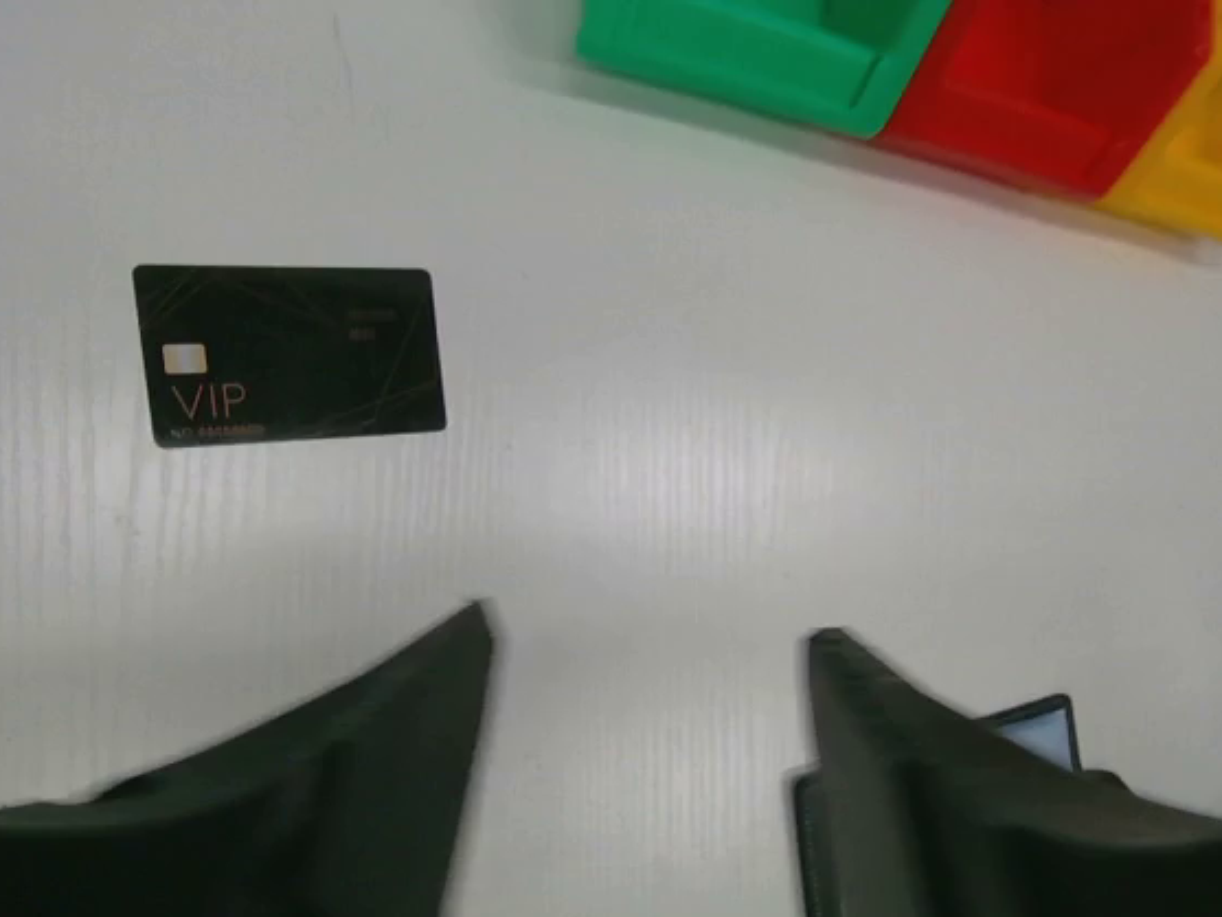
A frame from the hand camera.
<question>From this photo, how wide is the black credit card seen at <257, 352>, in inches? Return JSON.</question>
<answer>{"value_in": 2.0}</answer>
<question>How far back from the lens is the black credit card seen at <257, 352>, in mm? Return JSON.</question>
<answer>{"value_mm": 254}</answer>
